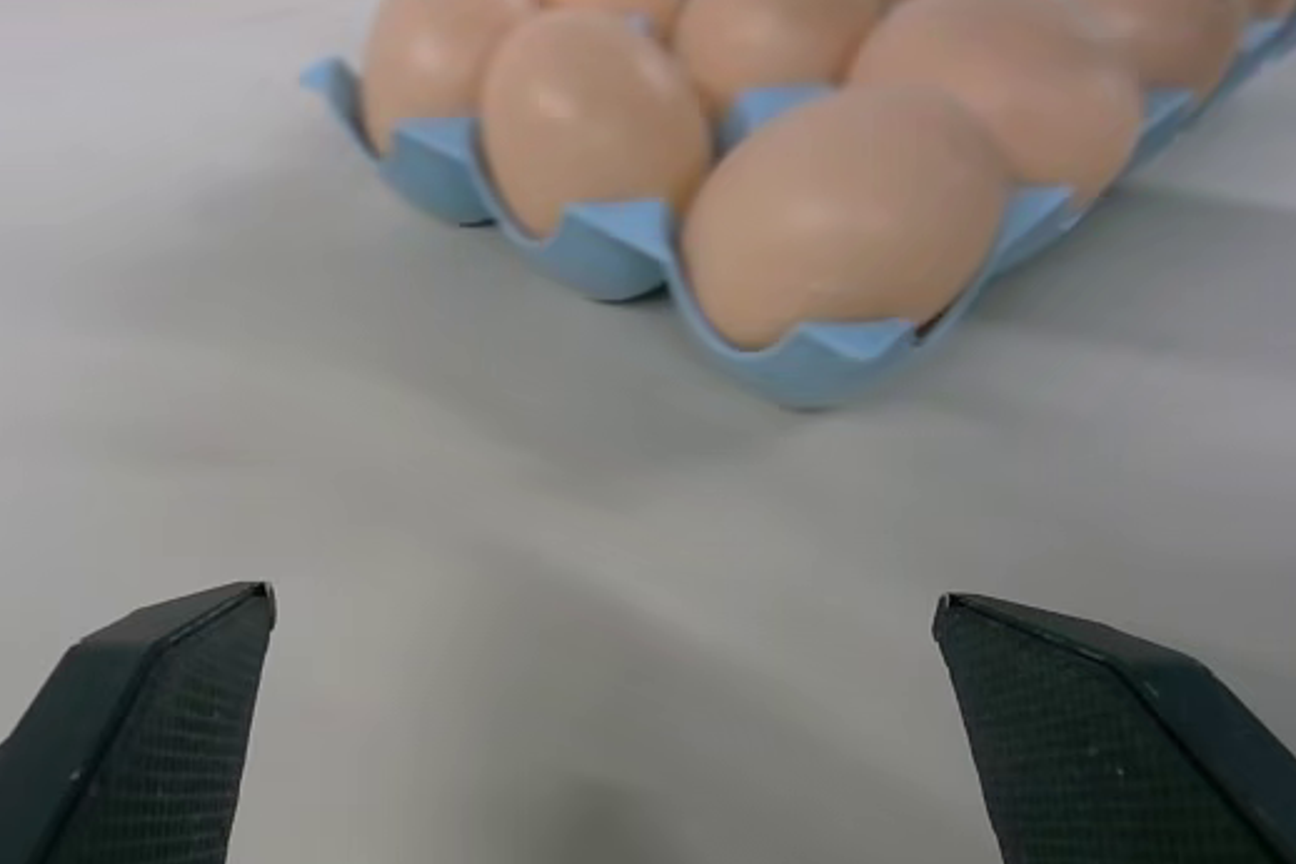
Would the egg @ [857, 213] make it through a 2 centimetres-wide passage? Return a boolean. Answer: False
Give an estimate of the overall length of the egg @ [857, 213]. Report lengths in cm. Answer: 5.2 centimetres
